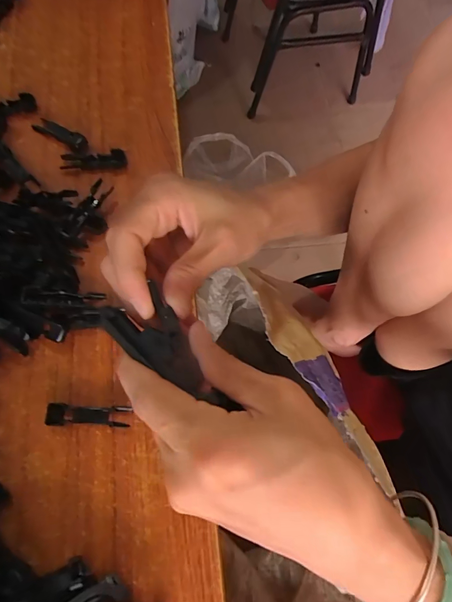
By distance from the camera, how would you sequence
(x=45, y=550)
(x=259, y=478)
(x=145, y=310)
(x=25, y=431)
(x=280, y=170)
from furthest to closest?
(x=280, y=170), (x=25, y=431), (x=45, y=550), (x=145, y=310), (x=259, y=478)

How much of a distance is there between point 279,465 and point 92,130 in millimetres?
329

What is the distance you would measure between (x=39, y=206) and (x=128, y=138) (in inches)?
4.02

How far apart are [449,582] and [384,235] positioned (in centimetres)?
17.4

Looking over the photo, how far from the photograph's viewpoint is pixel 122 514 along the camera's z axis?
22.6 centimetres

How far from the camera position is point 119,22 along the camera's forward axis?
15.39 inches

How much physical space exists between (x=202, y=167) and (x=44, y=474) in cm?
68.1

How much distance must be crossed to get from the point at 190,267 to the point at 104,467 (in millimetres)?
151

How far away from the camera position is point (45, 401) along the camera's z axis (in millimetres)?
247

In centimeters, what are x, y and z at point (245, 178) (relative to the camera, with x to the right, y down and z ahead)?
(4.5, -28.1, 80.9)

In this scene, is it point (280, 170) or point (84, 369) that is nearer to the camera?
point (84, 369)

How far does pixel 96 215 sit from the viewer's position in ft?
0.949

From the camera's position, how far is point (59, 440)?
0.785 feet

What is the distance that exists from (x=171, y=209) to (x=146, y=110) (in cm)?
21.3

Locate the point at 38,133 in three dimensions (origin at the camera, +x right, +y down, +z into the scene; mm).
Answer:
(-173, -155, 326)

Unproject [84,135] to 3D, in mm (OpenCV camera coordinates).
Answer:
(-130, -153, 326)

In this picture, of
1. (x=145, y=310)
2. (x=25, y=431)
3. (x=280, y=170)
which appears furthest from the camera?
(x=280, y=170)

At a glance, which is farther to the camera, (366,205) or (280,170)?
(280,170)

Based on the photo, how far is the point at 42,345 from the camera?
0.262m

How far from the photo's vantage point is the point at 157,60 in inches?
14.14

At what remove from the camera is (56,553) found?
21.7 cm

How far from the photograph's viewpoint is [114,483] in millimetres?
231

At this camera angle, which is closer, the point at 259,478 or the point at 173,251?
the point at 259,478
